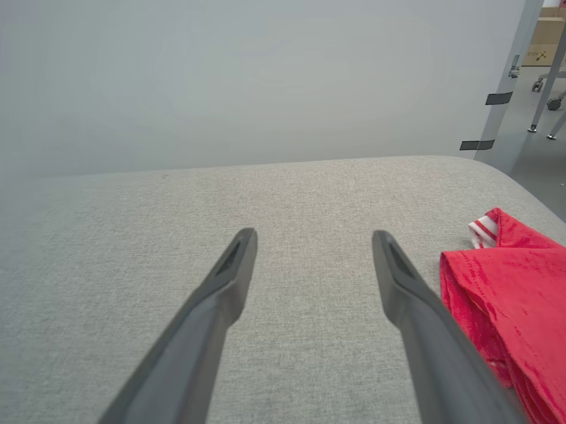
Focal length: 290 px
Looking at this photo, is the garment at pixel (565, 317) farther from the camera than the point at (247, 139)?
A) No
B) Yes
A
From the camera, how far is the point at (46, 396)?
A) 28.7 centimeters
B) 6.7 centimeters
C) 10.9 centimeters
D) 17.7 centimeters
D
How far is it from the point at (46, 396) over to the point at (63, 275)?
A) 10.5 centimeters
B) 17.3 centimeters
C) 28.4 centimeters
A
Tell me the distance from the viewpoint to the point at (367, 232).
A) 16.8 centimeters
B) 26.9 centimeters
B
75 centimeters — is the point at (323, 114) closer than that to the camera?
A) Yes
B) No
A
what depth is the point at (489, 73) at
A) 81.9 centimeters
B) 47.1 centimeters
B
